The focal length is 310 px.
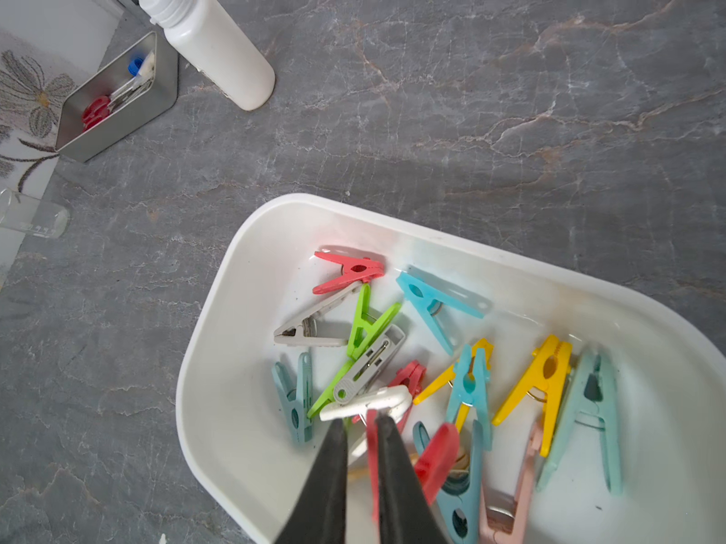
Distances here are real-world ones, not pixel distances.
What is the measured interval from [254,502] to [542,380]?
6.45 inches

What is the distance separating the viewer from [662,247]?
167mm

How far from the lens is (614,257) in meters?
0.174

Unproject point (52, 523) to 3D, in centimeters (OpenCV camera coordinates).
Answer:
(-31.4, 23.7, 30.8)

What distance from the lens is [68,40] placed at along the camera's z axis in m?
0.464

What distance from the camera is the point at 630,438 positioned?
14.9 cm

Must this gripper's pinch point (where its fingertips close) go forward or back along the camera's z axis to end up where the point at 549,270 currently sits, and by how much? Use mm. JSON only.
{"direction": "forward", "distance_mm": 30}

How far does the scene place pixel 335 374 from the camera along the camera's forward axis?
0.721 feet

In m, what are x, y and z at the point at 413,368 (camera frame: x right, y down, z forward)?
(0.030, 0.054, 0.188)

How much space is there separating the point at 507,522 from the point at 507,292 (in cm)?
10.9

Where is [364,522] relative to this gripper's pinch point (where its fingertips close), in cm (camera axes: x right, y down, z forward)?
(0.2, 8.7, 8.4)

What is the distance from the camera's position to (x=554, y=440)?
0.158 m

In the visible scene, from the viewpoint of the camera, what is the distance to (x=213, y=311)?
0.194m

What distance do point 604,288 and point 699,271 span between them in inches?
3.53

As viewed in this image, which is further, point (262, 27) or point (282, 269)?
point (262, 27)

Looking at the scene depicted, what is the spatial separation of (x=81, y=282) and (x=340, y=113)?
375 millimetres

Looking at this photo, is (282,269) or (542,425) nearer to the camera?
(542,425)

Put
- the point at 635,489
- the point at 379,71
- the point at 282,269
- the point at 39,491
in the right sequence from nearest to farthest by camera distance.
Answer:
1. the point at 635,489
2. the point at 282,269
3. the point at 379,71
4. the point at 39,491

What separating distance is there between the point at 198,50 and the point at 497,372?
318 millimetres

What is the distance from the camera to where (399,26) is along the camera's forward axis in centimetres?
26.1

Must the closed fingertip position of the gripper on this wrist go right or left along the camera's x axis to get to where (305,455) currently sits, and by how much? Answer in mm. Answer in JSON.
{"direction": "left", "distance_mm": 37}

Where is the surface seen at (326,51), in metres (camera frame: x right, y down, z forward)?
(-0.035, -0.197, 0.288)

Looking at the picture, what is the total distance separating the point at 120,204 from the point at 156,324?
175 mm

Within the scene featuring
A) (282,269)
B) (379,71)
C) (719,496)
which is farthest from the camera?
(379,71)

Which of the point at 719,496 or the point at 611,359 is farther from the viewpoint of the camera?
the point at 611,359

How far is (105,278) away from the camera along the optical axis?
0.355 meters

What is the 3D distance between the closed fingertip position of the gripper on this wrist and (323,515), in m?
0.030
